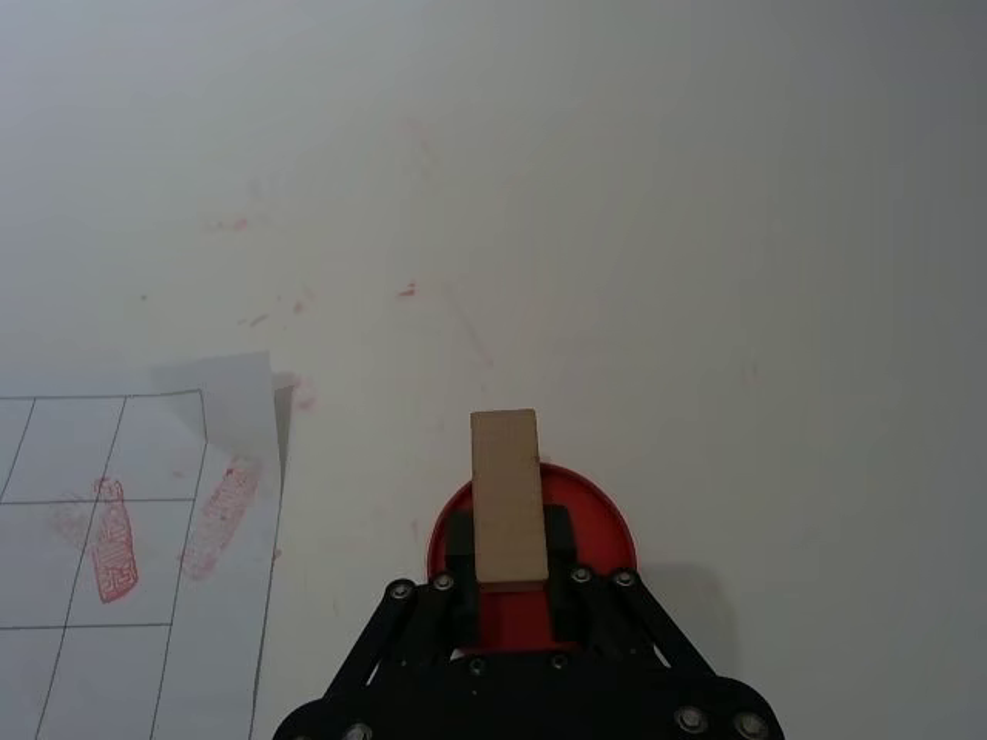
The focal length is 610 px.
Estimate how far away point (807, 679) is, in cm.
18.8
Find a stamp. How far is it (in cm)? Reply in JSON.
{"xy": [508, 494], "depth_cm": 16.3}
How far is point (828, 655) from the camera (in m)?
0.191
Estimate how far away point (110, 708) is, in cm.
18.3
